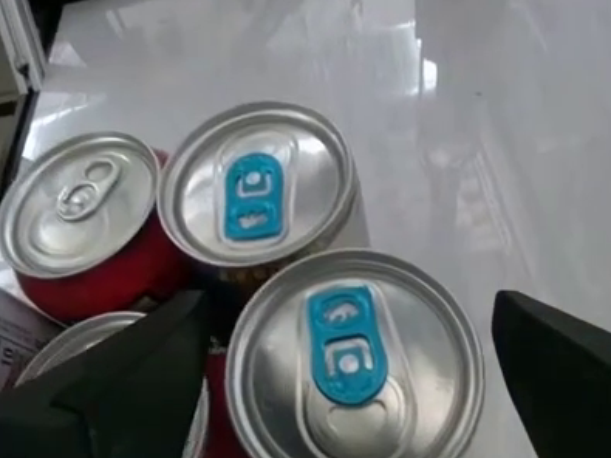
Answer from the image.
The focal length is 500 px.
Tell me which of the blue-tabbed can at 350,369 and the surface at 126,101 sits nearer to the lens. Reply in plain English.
In the comparison between the blue-tabbed can at 350,369 and the surface at 126,101, the closer to the camera is the blue-tabbed can at 350,369.
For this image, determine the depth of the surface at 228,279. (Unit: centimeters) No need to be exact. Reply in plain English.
The range from the camera to the surface at 228,279 is 12 centimeters.
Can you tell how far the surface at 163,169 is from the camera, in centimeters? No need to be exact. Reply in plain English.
The surface at 163,169 sits 15 centimeters from the camera.
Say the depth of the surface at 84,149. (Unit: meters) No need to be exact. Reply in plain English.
From the lens, the surface at 84,149 is about 0.16 meters away.
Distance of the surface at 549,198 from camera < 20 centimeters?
No
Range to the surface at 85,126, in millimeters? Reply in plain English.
The camera is separated from the surface at 85,126 by 359 millimeters.
